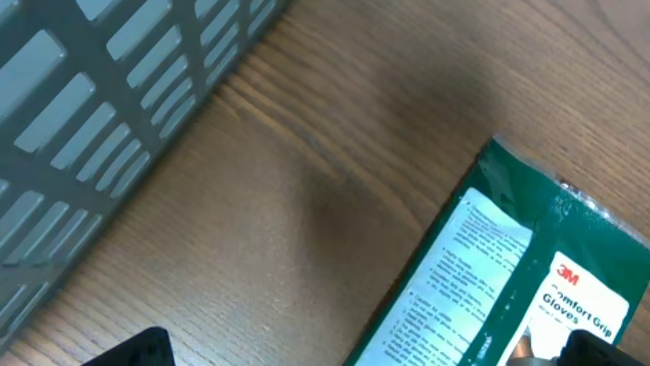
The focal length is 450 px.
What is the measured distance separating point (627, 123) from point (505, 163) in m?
0.11

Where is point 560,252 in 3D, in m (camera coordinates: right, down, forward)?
(0.151, 0.044, 0.274)

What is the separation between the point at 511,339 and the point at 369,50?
0.680ft

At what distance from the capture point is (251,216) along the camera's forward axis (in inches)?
10.81

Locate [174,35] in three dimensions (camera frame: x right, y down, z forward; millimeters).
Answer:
(-54, -53, 168)

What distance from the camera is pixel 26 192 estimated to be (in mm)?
145

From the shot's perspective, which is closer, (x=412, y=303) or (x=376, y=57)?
(x=412, y=303)

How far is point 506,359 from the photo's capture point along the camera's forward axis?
252 millimetres

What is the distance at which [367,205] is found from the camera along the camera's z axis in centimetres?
28.2

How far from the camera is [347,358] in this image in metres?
0.26

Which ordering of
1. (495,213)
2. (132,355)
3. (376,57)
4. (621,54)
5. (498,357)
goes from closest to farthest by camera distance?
1. (132,355)
2. (498,357)
3. (495,213)
4. (376,57)
5. (621,54)

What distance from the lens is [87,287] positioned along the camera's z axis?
257mm

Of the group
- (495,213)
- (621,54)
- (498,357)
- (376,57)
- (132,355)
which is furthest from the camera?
(621,54)

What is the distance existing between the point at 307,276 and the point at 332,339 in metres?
0.04

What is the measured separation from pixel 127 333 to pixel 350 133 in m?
0.17

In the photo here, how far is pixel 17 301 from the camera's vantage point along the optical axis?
0.643 ft

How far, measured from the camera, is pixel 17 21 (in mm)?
103

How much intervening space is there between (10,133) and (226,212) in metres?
0.16

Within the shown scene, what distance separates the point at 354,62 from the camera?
30.5 centimetres

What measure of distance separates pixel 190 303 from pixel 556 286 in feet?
0.72

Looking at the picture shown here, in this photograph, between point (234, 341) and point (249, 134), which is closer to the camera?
point (234, 341)

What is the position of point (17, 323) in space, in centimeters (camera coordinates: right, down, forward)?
(-14.2, 6.5, 21.7)

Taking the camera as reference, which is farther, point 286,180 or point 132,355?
point 286,180
